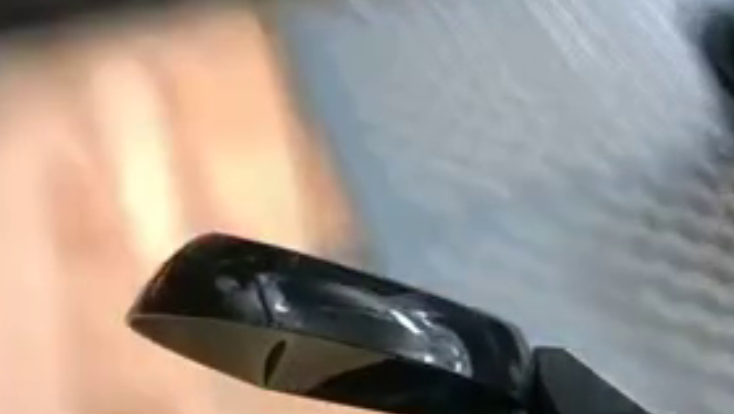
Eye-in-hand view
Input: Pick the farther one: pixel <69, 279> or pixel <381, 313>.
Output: pixel <69, 279>
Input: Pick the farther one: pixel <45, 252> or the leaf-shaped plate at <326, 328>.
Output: pixel <45, 252>
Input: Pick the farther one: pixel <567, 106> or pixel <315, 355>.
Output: pixel <567, 106>
